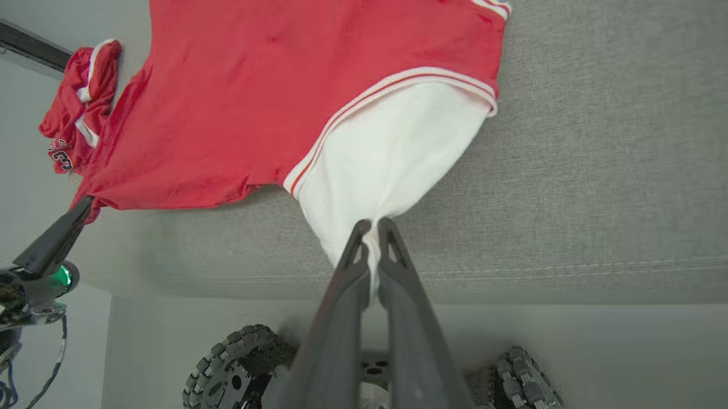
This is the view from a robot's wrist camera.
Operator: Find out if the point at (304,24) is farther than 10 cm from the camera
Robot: Yes.
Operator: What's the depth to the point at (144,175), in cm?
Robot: Approx. 28.6 cm.
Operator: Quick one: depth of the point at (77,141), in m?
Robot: Approx. 0.400 m.
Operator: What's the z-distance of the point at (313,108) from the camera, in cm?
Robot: Approx. 23.5 cm.
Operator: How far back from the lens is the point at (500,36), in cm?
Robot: Approx. 18.6 cm.
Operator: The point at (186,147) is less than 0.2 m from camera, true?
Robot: No.
